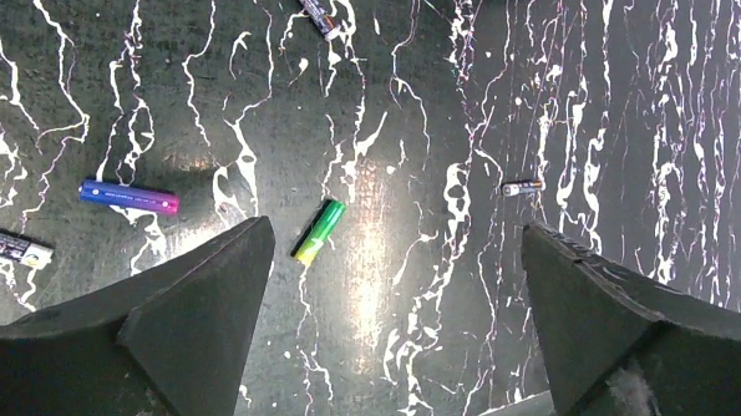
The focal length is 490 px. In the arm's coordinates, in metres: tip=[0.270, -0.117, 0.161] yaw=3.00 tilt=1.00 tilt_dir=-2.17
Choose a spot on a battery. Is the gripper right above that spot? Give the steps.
Battery: pixel (311, 4)
Going straight down, the gripper lands at: (241, 195)
Gap right in the picture: about 0.036 m
Gap up in the picture: about 0.112 m
Picture right, in the arm's axes = (cos(yaw), sin(yaw)) = (cos(3.00), sin(3.00)) = (-0.990, 0.141)
Picture up, in the arm's axes = (-sin(yaw), cos(yaw)) = (-0.141, -0.990)
Move = gap right * picture right + gap up * picture up = 0.036 * (-0.990, 0.141) + 0.112 * (-0.141, -0.990) = (-0.051, -0.106) m
Target = tip + move = (0.270, -0.117) + (-0.051, -0.106) = (0.219, -0.223) m
Distance to move = sqrt((-0.051)^2 + (-0.106)^2) = 0.118 m
Lined up (within 0.02 m)? 0.118 >= 0.02, so no
